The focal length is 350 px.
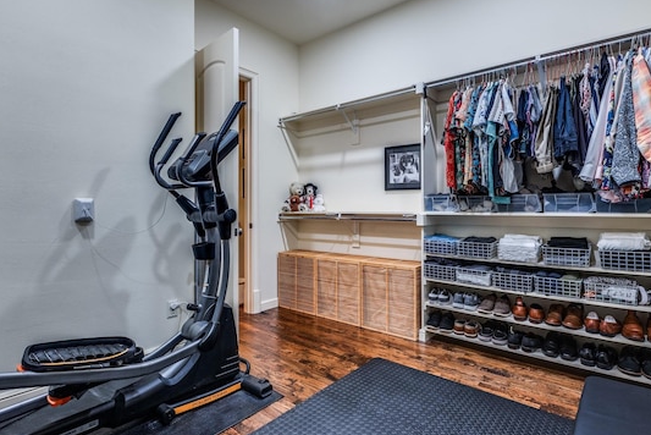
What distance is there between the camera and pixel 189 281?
276 centimetres

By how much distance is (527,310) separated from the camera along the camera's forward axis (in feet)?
8.40

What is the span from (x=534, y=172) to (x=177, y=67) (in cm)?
277

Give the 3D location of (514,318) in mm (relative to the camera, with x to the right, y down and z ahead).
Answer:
(1355, 718, 2553)

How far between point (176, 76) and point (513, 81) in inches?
102

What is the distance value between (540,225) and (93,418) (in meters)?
3.00

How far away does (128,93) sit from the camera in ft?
7.72

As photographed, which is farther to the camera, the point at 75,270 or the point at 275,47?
the point at 275,47

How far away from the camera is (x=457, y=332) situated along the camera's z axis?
2819 mm

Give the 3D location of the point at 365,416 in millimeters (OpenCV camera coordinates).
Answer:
(214, 1050, 1909)

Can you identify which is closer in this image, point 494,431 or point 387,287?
point 494,431

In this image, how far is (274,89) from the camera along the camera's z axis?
3.91 m

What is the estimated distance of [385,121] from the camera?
351cm

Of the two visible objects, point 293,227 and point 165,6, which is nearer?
point 165,6

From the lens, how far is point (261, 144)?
3.77 m

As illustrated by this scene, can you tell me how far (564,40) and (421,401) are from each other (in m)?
2.67

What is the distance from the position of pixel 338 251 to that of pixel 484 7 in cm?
263

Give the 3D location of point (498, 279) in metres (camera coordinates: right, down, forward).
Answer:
(1.27, 0.45, 2.61)

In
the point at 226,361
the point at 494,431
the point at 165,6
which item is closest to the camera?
the point at 494,431

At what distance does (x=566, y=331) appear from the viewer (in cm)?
236

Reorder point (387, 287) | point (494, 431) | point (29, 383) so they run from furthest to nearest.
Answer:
point (387, 287), point (494, 431), point (29, 383)

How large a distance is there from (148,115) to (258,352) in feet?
6.28

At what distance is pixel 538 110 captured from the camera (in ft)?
7.73
